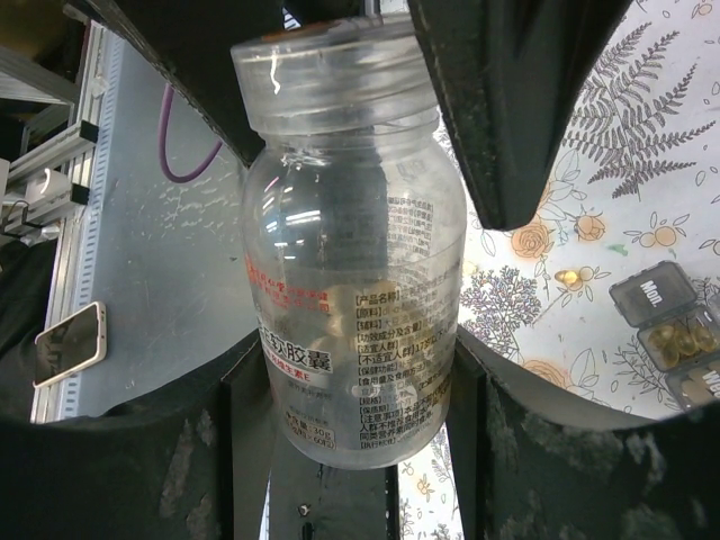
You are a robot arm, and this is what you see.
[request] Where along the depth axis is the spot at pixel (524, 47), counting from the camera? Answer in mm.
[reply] 61
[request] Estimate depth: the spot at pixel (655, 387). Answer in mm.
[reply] 265
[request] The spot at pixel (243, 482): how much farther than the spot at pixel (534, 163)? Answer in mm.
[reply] 21
